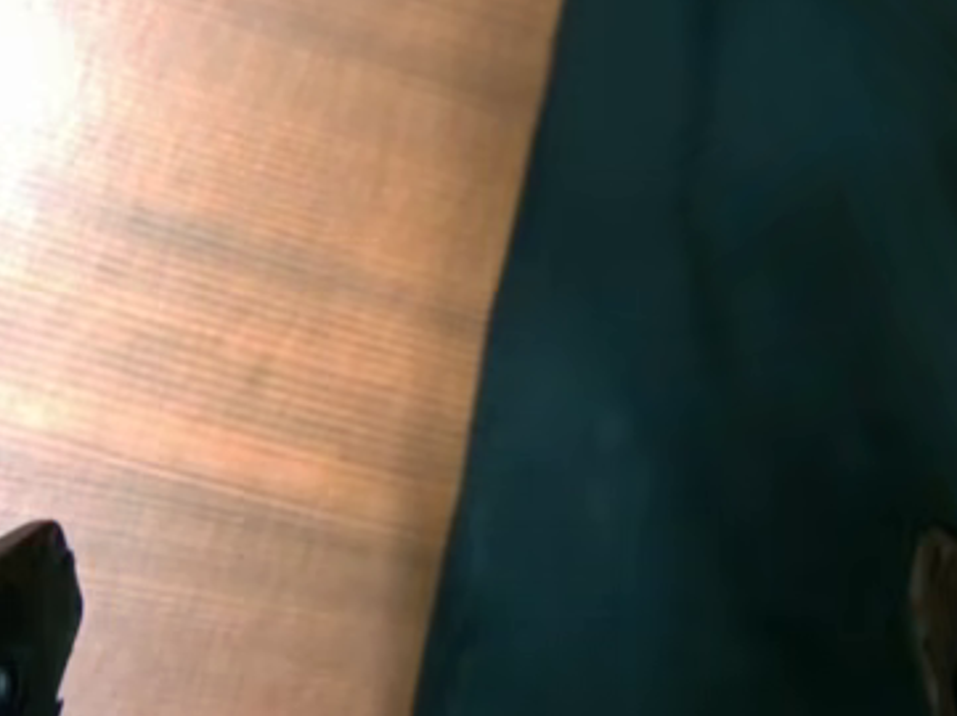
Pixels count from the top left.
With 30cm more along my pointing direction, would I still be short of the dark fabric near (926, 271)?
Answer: No.
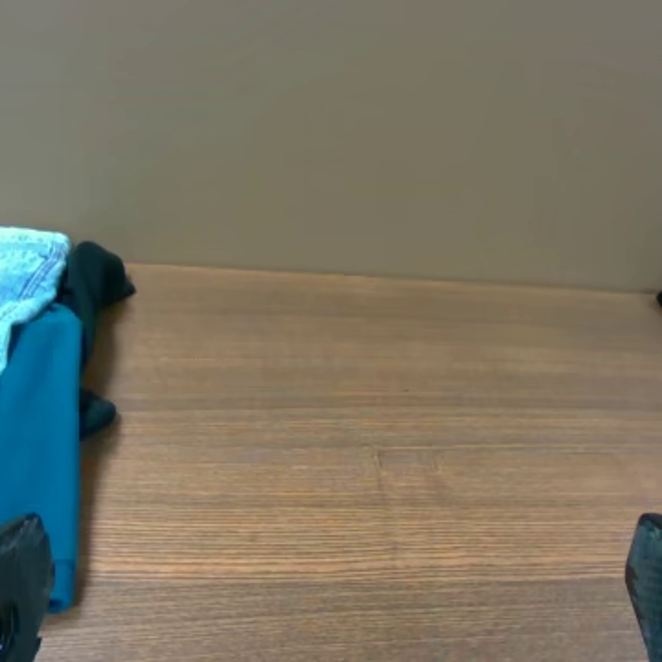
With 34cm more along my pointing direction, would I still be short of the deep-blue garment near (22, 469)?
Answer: No.
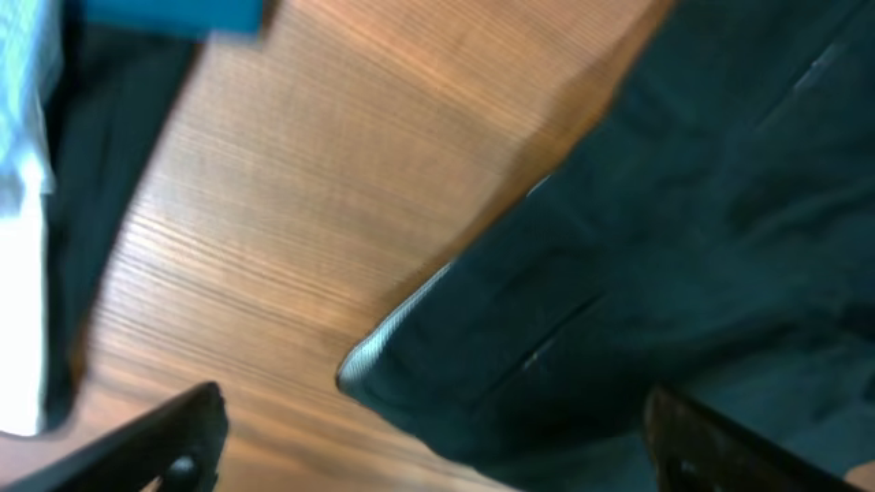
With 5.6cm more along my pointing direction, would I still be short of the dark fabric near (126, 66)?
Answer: Yes.
